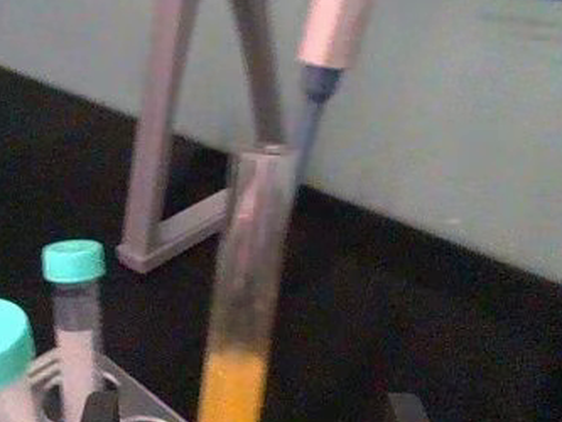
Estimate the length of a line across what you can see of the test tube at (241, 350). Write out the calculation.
Physical span ≈ 1.8 cm
Endpoints: (209, 345), (267, 354)
Span in pixels = √((267 - 209)² + (354 - 345)²) = 59 px
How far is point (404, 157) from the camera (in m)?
0.484
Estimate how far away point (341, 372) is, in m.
0.364
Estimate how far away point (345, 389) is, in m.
0.353
